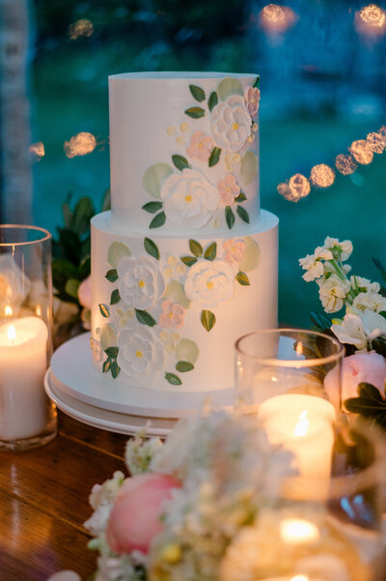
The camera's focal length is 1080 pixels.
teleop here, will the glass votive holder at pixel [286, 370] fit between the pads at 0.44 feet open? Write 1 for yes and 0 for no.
1

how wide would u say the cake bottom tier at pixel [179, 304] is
Around 0.6 feet, I'd say.

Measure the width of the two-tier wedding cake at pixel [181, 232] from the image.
I'd put it at 0.7 feet.

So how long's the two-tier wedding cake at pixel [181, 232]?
It comes to about 1.2 feet.

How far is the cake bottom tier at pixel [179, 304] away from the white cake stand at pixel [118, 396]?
Somewhere around 0.4 feet.

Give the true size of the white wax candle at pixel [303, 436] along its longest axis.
It comes to about 0.3 feet.

